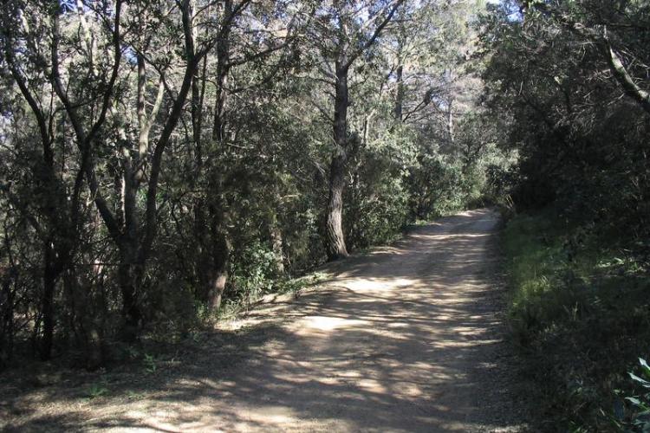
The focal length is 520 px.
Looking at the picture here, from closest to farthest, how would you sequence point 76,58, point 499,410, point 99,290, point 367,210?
1. point 499,410
2. point 99,290
3. point 76,58
4. point 367,210

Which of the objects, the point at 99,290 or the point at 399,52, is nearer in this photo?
the point at 99,290

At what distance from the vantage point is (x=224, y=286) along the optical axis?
10.5 meters

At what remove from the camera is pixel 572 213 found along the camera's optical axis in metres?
10.1

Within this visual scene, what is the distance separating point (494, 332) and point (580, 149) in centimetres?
1079

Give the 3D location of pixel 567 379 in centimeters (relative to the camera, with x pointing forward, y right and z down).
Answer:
(457, 214, 145)

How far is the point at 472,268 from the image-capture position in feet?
40.2

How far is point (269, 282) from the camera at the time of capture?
37.6ft

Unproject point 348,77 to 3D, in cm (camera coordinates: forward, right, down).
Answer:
(1942, 90, -523)

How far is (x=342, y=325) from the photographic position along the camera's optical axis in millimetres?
7934

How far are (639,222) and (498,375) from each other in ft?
14.7

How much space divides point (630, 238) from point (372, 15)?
9825 mm

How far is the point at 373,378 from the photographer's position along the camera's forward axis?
571 cm

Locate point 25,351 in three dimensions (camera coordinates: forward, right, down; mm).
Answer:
(6871, -3983, 1792)

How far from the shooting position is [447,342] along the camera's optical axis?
6.84 metres

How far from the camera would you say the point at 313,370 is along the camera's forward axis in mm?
6105

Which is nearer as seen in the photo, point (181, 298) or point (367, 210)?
point (181, 298)

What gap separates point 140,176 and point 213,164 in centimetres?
121

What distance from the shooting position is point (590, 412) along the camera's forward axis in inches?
156

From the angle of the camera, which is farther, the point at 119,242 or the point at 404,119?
the point at 404,119

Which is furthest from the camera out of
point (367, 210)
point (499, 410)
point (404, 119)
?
point (404, 119)

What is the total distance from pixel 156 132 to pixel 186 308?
29.3 ft

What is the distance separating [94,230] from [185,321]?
5.94 ft
